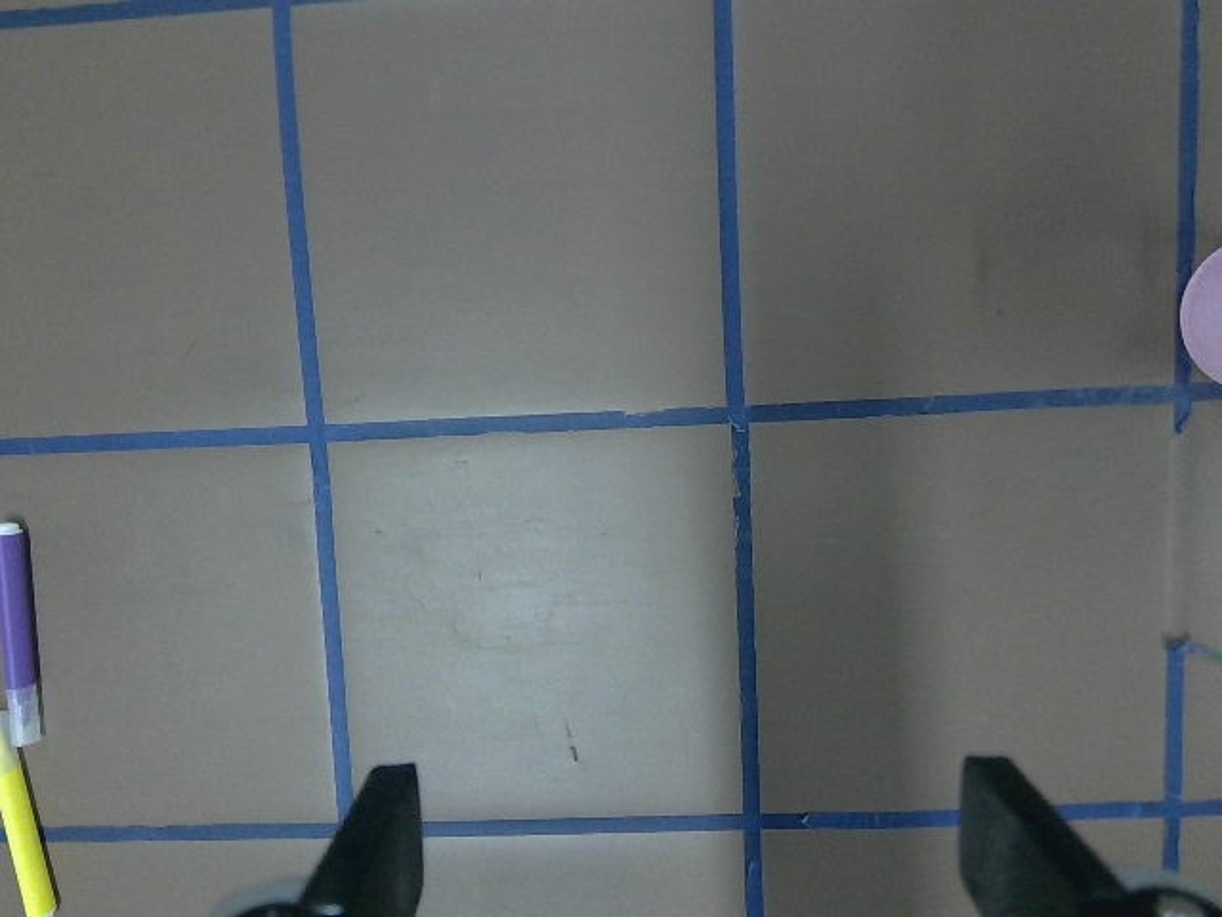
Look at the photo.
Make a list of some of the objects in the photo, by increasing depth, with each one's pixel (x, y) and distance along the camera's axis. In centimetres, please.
- purple marker: [18, 635], 52.1 cm
- yellow marker: [18, 818], 53.4 cm

